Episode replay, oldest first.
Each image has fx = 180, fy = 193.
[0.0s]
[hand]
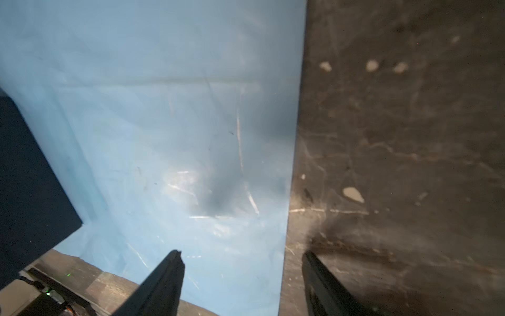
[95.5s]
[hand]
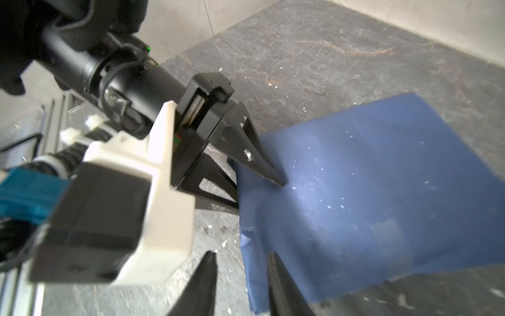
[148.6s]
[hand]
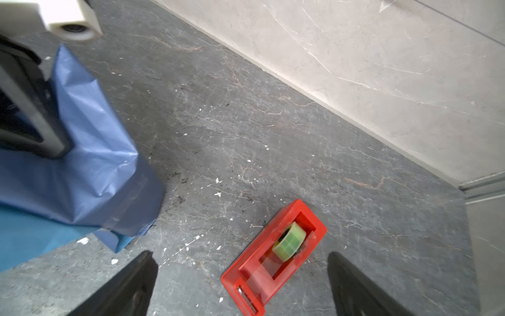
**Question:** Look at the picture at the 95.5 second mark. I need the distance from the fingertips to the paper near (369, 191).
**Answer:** roughly 11.6 centimeters

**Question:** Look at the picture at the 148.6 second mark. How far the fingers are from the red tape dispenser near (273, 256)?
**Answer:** About 16.0 centimeters.

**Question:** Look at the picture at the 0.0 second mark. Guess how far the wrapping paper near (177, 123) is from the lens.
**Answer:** Depth: 8.7 centimeters.

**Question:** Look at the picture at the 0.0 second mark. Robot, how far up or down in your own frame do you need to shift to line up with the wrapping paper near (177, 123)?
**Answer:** Target offset 6.3 centimeters up.

